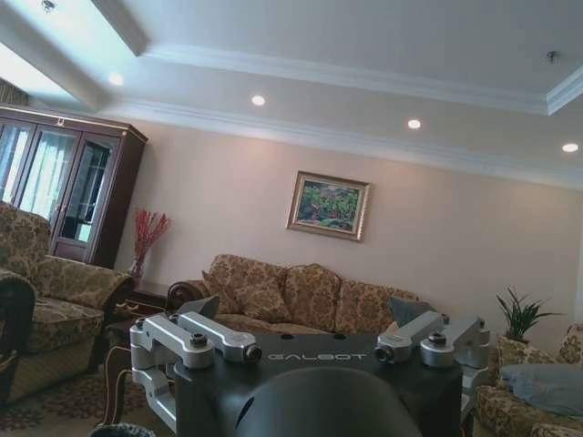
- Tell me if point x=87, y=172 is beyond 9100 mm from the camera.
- no
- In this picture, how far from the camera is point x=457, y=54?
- Estimated at 254.3 cm.
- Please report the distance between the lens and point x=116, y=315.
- About 258.2 cm from the camera.
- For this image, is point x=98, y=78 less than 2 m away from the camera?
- no
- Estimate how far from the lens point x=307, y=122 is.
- Around 389.2 cm.
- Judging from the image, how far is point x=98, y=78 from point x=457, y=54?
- Straight line: 350.3 cm.
